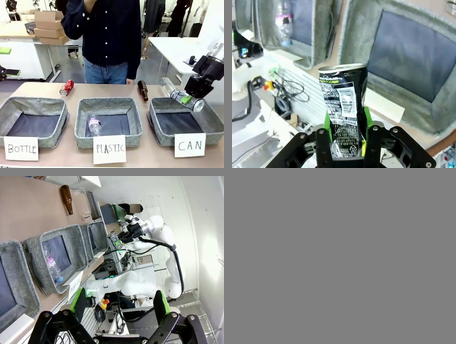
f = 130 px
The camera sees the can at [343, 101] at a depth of 10.8 centimeters.
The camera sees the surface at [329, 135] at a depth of 10.8 centimeters.
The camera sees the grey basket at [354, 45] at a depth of 29.4 centimeters.
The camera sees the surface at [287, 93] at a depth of 84.1 centimeters.
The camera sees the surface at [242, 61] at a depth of 198.5 centimeters.
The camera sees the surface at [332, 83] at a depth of 10.4 centimeters.
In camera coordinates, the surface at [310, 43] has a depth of 39.4 centimeters.
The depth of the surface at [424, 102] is 28.7 centimeters.
